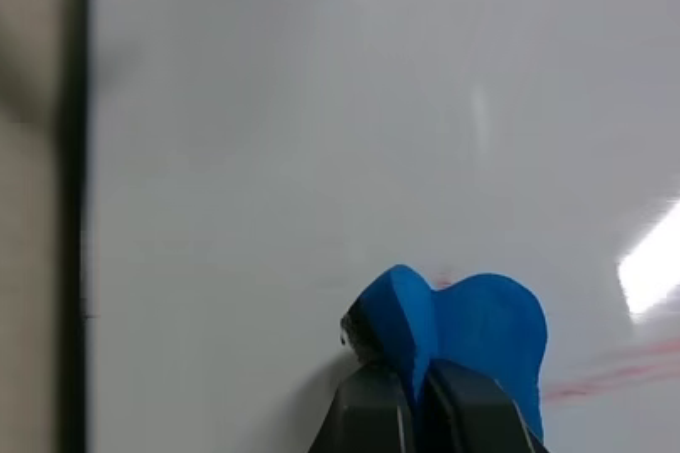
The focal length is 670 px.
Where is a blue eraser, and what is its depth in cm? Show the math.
Position in the image: (483, 324)
Edges: (350, 308), (541, 362)
Apparent size = √((541 − 350)² + (362 − 308)²) = 198 px
Physical size ≈ 3.1 cm
Distance = focal length × physical size / apparent size = 670 × 3.1 / 198 = 10.5 cm
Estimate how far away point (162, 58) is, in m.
0.145
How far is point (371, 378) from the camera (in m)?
0.086
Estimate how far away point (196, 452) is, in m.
0.107
